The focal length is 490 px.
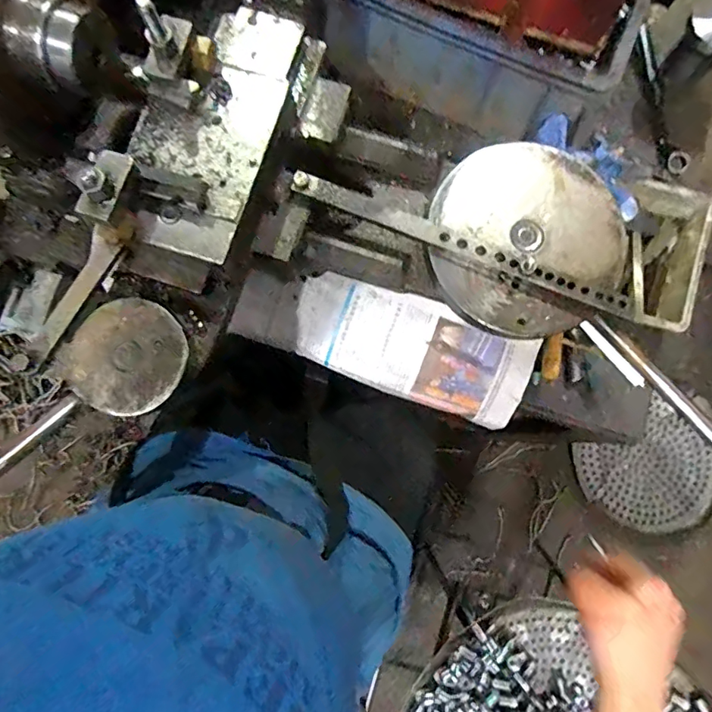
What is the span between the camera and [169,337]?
0.42 m

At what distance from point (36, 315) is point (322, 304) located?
41.7cm

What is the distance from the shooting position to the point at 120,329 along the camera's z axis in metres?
0.43

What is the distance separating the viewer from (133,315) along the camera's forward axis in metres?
0.43

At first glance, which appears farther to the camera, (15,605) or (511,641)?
(511,641)

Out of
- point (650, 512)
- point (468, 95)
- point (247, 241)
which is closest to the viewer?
point (247, 241)

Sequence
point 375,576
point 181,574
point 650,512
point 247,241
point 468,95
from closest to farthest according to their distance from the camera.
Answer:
point 181,574, point 247,241, point 375,576, point 468,95, point 650,512

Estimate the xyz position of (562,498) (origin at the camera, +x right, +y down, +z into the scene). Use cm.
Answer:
(54.3, 37.5, 129.3)

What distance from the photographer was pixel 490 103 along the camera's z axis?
0.62 m

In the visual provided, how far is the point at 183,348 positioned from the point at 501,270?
29.8 centimetres

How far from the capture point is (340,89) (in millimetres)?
493

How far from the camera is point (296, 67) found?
49.9 cm

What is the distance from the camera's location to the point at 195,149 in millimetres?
425

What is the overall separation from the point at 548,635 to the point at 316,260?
0.53 metres

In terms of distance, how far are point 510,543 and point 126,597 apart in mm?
1173

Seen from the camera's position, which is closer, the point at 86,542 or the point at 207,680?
the point at 207,680

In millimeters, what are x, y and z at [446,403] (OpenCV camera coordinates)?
(108, 57, 588)

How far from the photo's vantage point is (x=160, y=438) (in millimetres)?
608

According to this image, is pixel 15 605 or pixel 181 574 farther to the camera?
pixel 181 574

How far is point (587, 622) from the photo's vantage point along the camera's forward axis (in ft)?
1.25

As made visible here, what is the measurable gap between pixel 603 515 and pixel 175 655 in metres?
1.31

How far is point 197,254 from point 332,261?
19.0cm

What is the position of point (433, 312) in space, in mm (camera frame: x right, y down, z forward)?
(90, -50, 569)
